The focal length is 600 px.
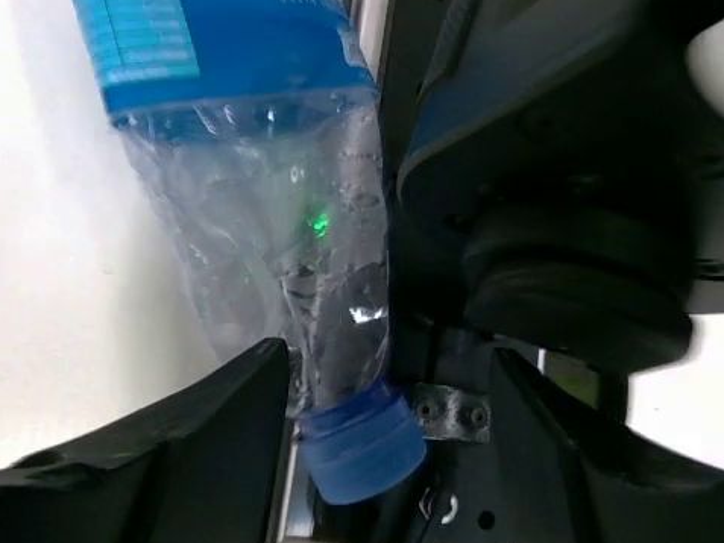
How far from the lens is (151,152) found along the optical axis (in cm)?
15.7

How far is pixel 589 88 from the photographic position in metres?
0.063

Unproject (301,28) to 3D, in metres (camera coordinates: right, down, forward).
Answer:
(-0.016, -0.065, 0.162)

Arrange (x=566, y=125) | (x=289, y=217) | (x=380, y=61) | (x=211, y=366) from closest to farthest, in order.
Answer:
(x=566, y=125)
(x=289, y=217)
(x=211, y=366)
(x=380, y=61)

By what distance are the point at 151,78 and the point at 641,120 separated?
120 mm

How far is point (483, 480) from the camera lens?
0.615ft

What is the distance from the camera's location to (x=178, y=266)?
0.589 feet

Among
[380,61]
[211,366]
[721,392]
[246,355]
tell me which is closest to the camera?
[246,355]

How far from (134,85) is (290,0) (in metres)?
0.047

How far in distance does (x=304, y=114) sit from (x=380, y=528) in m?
0.122

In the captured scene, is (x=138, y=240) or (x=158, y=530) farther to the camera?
(x=138, y=240)

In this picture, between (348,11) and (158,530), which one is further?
(348,11)

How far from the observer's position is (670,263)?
3.10 inches

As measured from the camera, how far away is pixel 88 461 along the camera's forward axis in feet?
0.248

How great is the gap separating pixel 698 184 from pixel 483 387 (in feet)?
0.430

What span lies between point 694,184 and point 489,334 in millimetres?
126

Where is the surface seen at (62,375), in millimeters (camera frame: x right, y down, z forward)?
(-81, 28, 167)

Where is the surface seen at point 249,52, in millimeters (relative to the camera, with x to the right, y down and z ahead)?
(-28, -56, 156)

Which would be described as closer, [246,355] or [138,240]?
[246,355]

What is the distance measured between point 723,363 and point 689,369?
0.063 feet

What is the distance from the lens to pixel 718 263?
3.37 inches

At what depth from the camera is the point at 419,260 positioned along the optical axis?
0.178m

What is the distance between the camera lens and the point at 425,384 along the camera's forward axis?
0.185 m
